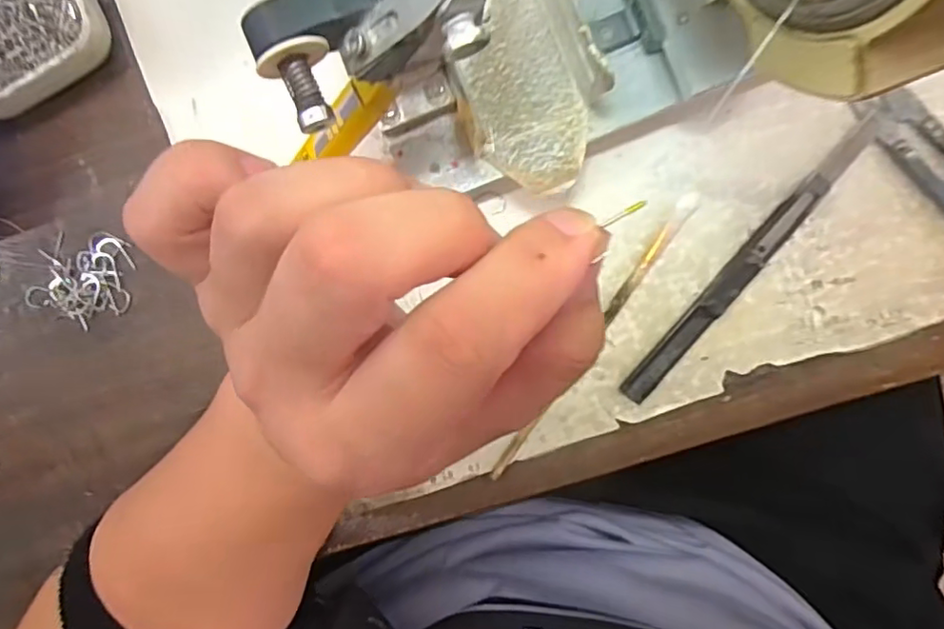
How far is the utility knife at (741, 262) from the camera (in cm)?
25.9
